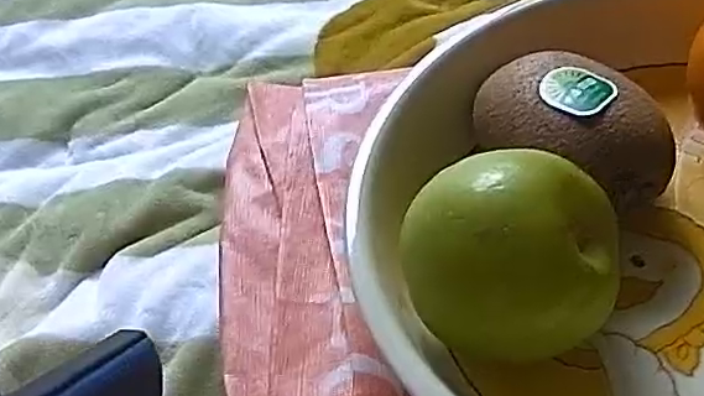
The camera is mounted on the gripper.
- Using screen coordinates where y increases downward, is the dy needed to move a cursor from the green apple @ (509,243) to the kiwi negative or positive?
A) negative B) positive
- A) negative
- If the image is covered over from the bottom upward, is the kiwi hidden before the green apple?
A) no B) yes
- A) no
- If the kiwi and the green apple traded places in a tray, with the green apple moving to where the kiwi is, which way in the image would the green apple move, left or right?
A) left B) right
- B) right
- If the green apple got shoved toward the kiwi, would it move to the right from the camera's view?
A) no B) yes
- B) yes
